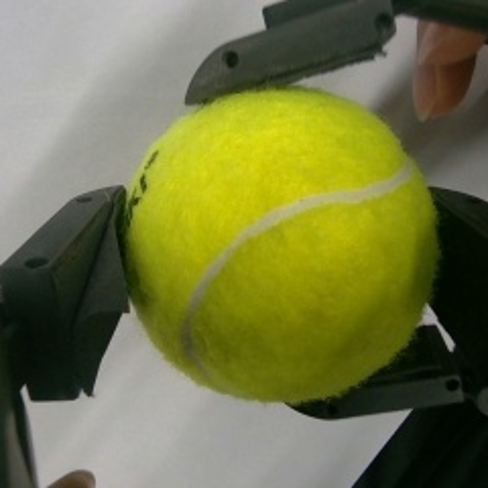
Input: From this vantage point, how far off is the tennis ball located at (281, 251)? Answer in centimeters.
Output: 7.2 cm.
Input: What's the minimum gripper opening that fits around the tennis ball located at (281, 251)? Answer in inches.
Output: 2.3 in.
